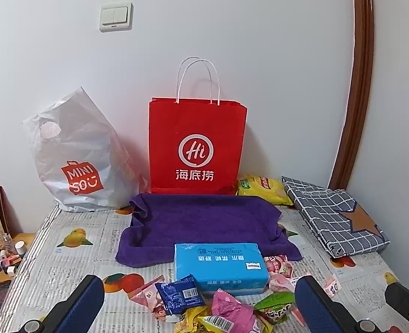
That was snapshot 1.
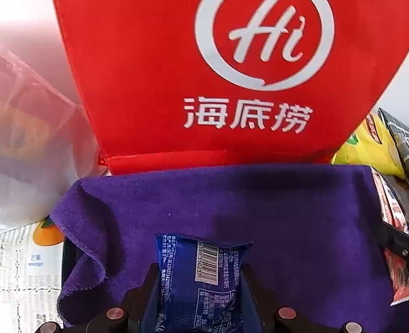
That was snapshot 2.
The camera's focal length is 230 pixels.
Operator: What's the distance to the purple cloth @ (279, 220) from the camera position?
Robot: About 20.6 cm from the camera.
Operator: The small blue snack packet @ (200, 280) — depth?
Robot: Its depth is about 9.6 cm.
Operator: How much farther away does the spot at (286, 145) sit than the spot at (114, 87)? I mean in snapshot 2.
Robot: 6.2 cm farther.
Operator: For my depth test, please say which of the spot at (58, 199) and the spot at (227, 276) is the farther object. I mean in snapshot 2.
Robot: The spot at (58, 199) is further away.
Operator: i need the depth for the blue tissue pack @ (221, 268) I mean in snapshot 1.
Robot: The camera is 34.1 cm from the blue tissue pack @ (221, 268).
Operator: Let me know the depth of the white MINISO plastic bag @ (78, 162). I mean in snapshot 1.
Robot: Its depth is about 46.9 cm.
